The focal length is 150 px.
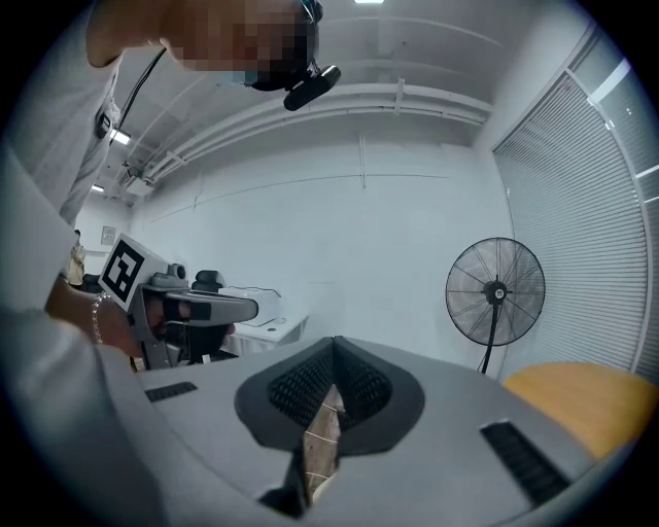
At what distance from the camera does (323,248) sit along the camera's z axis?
1.57 meters

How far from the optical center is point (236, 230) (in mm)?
1817

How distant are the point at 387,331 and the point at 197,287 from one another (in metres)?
2.42

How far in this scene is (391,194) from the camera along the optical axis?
1.46 m

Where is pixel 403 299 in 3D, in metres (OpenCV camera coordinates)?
(0.685, 0.348, 1.398)

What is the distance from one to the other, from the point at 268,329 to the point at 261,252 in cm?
94.2

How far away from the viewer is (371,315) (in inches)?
57.13

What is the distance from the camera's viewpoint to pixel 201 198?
2036 mm

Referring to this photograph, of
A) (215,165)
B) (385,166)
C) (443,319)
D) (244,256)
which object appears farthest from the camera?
(215,165)

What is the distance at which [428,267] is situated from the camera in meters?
1.36

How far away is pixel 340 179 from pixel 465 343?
2.20 m

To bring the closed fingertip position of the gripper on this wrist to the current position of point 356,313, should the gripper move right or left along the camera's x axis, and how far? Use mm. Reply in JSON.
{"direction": "right", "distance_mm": 257}

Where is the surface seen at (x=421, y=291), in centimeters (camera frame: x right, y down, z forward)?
(86.3, 28.0, 136.5)

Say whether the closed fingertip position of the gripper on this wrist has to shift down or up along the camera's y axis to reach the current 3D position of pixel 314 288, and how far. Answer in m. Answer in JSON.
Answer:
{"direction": "down", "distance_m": 0.213}

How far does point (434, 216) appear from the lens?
4.477ft

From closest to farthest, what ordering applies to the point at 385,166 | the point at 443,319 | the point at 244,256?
1. the point at 443,319
2. the point at 385,166
3. the point at 244,256

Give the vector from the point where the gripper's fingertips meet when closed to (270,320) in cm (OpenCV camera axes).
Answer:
(-52.4, 45.6, 117.1)

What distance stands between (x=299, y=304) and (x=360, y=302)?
0.64 meters

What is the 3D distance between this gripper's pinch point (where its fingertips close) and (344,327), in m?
1.52

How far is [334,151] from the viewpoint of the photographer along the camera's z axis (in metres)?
1.61

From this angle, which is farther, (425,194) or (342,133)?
(342,133)

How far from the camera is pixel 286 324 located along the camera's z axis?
1235 mm

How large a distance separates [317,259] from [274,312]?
0.65 metres

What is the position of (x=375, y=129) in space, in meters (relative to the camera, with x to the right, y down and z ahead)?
(0.538, -1.626, 1.537)

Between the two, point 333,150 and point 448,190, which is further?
point 333,150

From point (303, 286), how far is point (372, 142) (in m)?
1.81

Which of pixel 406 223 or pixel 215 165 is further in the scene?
pixel 215 165
